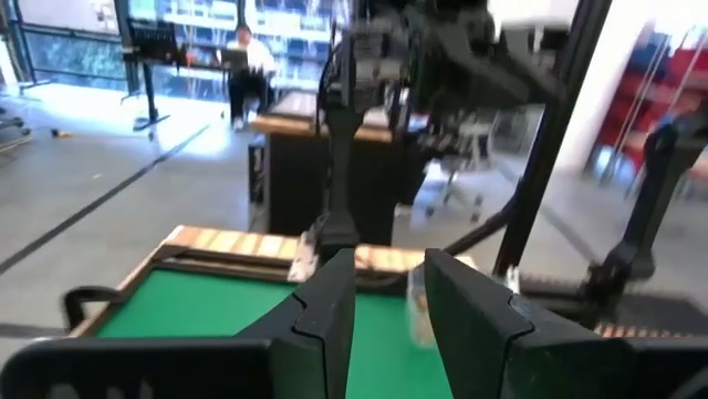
<question>Let me know the depth of the spot at (290, 27). Roughly is fine.</question>
<answer>4.4 metres</answer>
<question>Is the distance from the camera to the spot at (23, 119) smaller than the distance from the camera to the spot at (466, 268)?</question>
<answer>No</answer>
<question>Is the spot at (33, 43) less than 3 metres away from where the picture was taken?</question>
<answer>No</answer>
<question>Estimate depth: the spot at (89, 65). Roughly is fine.</question>
<answer>4.4 metres</answer>
<question>i need the depth for the spot at (600, 61)
Roughly is fine.</question>
<answer>4.3 metres</answer>
<question>Give the 3D distance separating the spot at (89, 65) and the spot at (33, 43). Roughly is fine.</question>
<answer>0.6 metres</answer>
<question>Estimate the true distance between the spot at (466, 268) and the spot at (600, 61). Roughly is fine.</question>
<answer>5.4 metres</answer>
<question>is the camera less than 5 metres away from the spot at (75, 178)</question>
<answer>Yes</answer>
